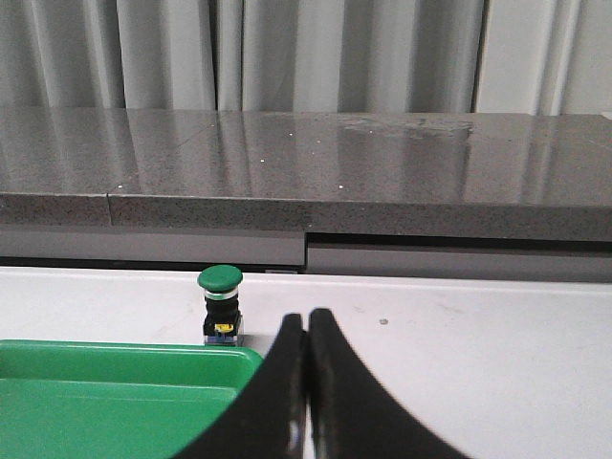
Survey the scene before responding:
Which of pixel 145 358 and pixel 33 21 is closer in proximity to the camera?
pixel 145 358

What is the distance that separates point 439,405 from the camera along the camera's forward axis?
0.369 meters

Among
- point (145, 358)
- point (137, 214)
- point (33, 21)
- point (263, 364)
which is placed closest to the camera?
point (263, 364)

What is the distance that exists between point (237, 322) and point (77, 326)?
0.560ft

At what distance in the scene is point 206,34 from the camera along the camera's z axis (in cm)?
106.5

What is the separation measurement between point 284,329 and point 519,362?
1.258 ft

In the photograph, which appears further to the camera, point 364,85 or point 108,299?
point 364,85

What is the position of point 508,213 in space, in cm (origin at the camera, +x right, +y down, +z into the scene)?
(22.0, -0.5, 50.8)

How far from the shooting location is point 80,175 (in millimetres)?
611

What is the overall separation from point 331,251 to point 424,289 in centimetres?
11.4

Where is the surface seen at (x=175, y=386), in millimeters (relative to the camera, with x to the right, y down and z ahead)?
(-104, 137, 387)

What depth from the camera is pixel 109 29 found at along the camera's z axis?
108.7 cm

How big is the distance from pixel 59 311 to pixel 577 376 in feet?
1.617

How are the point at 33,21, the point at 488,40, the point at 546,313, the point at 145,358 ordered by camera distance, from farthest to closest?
1. the point at 33,21
2. the point at 488,40
3. the point at 546,313
4. the point at 145,358

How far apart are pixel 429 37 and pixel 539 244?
0.673 metres

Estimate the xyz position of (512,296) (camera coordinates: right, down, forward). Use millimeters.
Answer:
(228, 85, 517)

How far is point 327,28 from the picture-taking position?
105.1cm

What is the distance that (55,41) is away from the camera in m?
1.103

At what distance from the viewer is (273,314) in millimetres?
486

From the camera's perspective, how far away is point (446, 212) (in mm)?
513

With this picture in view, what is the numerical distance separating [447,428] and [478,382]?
0.062 m

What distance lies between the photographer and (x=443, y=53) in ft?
3.500
